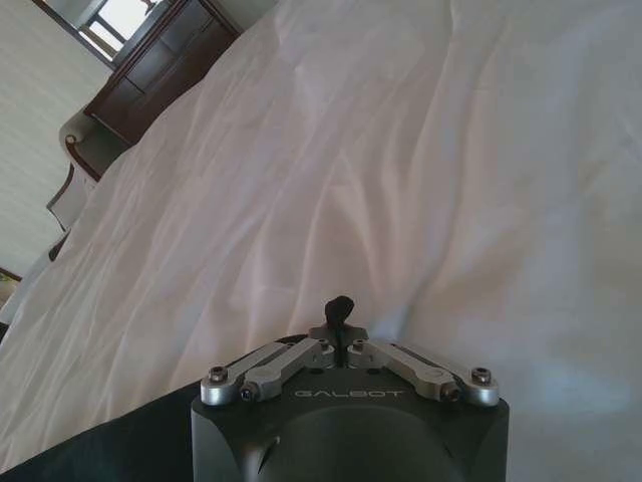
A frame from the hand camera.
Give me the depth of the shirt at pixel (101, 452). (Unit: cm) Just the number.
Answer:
30.7
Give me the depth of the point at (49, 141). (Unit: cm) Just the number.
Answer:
325.1
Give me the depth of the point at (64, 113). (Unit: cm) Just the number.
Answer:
315.5
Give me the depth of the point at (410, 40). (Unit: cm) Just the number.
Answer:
36.6
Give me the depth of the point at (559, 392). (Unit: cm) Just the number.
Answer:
13.7
